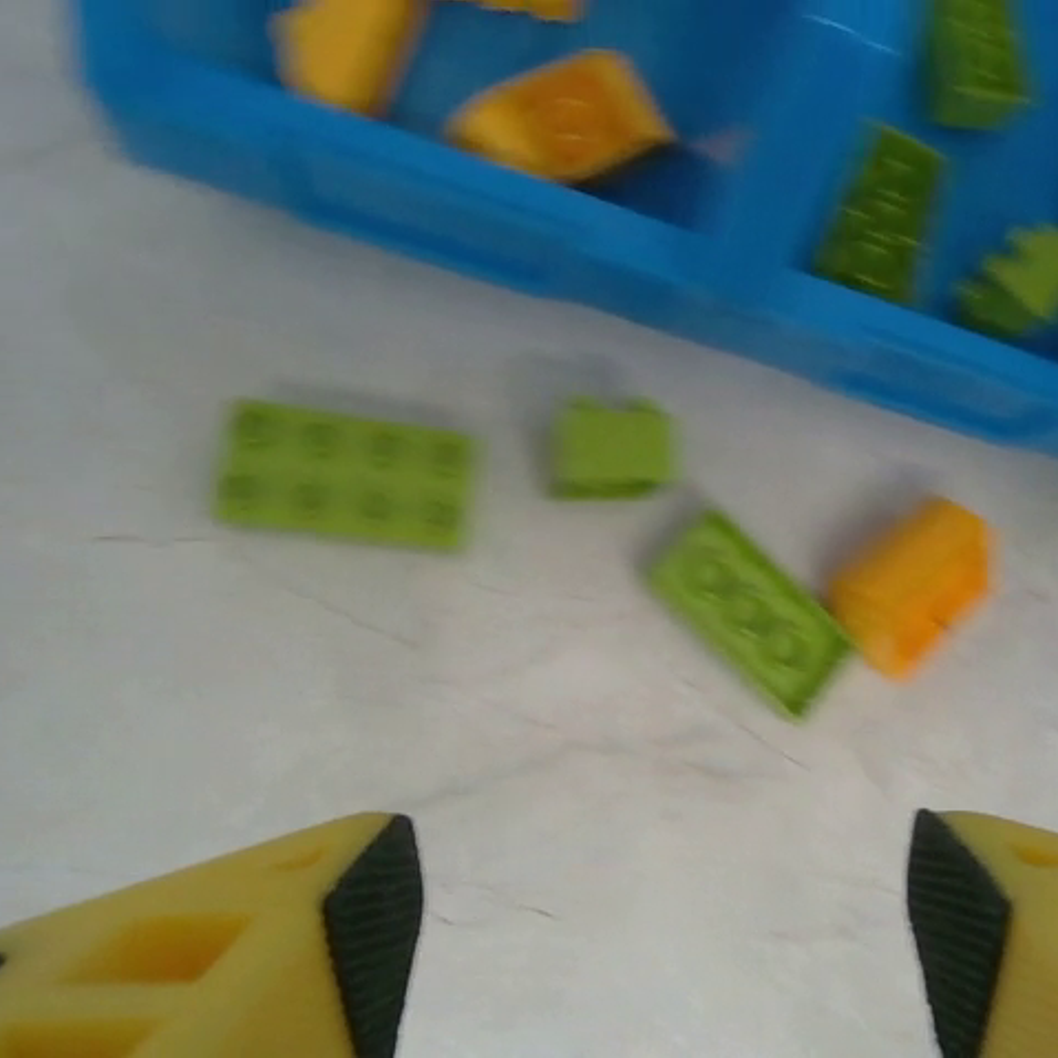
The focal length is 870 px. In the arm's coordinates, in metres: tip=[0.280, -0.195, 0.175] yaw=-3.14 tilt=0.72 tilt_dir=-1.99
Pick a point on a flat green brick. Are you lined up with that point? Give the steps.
Flat green brick: pixel (345, 473)
Spot straight below the gripper: (470, 761)
Gap right in the image: about -0.037 m
Gap up in the image: about 0.075 m
Image right, in the arm's axes = (cos(yaw), sin(yaw)) = (cos(-3.14), sin(-3.14)) = (-1.000, -0.002)
Image up, in the arm's axes = (-sin(yaw), cos(yaw)) = (0.002, -1.000)
Move = gap right * image right + gap up * image up = -0.037 * (-1.000, -0.002) + 0.075 * (0.002, -1.000) = (0.037, -0.075) m
New position = tip + move = (0.280, -0.195) + (0.037, -0.075) = (0.317, -0.270) m
Distance to move = sqrt(0.037^2 + (-0.075)^2) = 0.084 m
Lined up (within 0.02 m)? 0.084 >= 0.02, so no
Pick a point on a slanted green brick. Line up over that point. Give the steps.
Slanted green brick: pixel (747, 610)
Spot straight below the gripper: (470, 761)
Gap right in the image: about 0.079 m
Gap up in the image: about 0.043 m
Image right, in the arm's axes = (cos(yaw), sin(yaw)) = (cos(-3.14), sin(-3.14)) = (-1.000, -0.002)
Image up, in the arm's axes = (-sin(yaw), cos(yaw)) = (0.002, -1.000)
Move = gap right * image right + gap up * image up = 0.079 * (-1.000, -0.002) + 0.043 * (0.002, -1.000) = (-0.079, -0.043) m
New position = tip + move = (0.280, -0.195) + (-0.079, -0.043) = (0.201, -0.238) m
Distance to move = sqrt((-0.079)^2 + (-0.043)^2) = 0.090 m
Lined up before the move (within 0.02 m)? 0.090 >= 0.02, so no
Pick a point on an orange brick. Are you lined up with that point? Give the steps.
Orange brick: pixel (913, 584)
Spot straight below the gripper: (470, 761)
Gap right in the image: about 0.121 m
Gap up in the image: about 0.049 m
Image right, in the arm's axes = (cos(yaw), sin(yaw)) = (cos(-3.14), sin(-3.14)) = (-1.000, -0.002)
Image up, in the arm's axes = (-sin(yaw), cos(yaw)) = (0.002, -1.000)
Move = gap right * image right + gap up * image up = 0.121 * (-1.000, -0.002) + 0.049 * (0.002, -1.000) = (-0.121, -0.049) m
New position = tip + move = (0.280, -0.195) + (-0.121, -0.049) = (0.159, -0.244) m
Distance to move = sqrt((-0.121)^2 + (-0.049)^2) = 0.131 m
Lined up (within 0.02 m)? 0.131 >= 0.02, so no
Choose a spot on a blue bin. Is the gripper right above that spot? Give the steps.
Blue bin: pixel (515, 259)
Spot straight below the gripper: (470, 761)
Gap right in the image: about 0.002 m
Gap up in the image: about 0.130 m
Image right, in the arm's axes = (cos(yaw), sin(yaw)) = (cos(-3.14), sin(-3.14)) = (-1.000, -0.002)
Image up, in the arm's axes = (-sin(yaw), cos(yaw)) = (0.002, -1.000)
Move = gap right * image right + gap up * image up = 0.002 * (-1.000, -0.002) + 0.130 * (0.002, -1.000) = (-0.002, -0.130) m
New position = tip + move = (0.280, -0.195) + (-0.002, -0.130) = (0.278, -0.325) m
Distance to move = sqrt((-0.002)^2 + (-0.130)^2) = 0.130 m
Lined up (within 0.02 m)? 0.130 >= 0.02, so no
